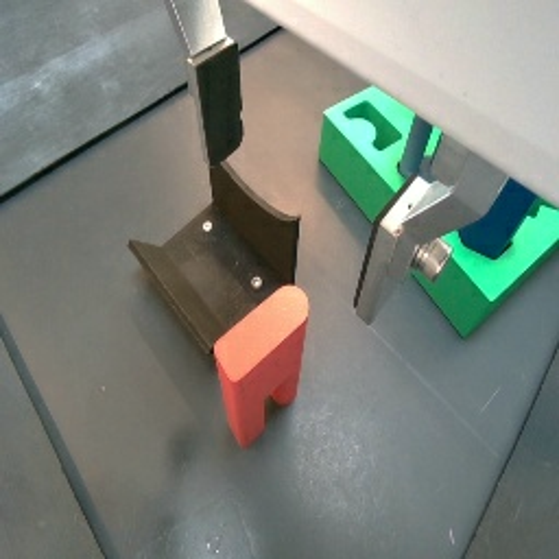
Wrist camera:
Input: What is the direct line distance between the surface at (x=14, y=136) and the dark fixture at (x=221, y=252)?
Output: About 0.270 m, straight-line.
Input: Can you tell how far the green board at (x=350, y=151) is from the camera?
Output: 0.371 m, roughly.
Input: Which one is closer to the lens, the dark fixture at (x=221, y=252) or the surface at (x=197, y=448), in this image?
Output: I'd say the surface at (x=197, y=448).
Input: please estimate depth for the surface at (x=226, y=398)
Output: Its depth is about 0.234 m.
Input: What is the distance between the camera and the surface at (x=210, y=84)?
Output: That's 0.143 m.
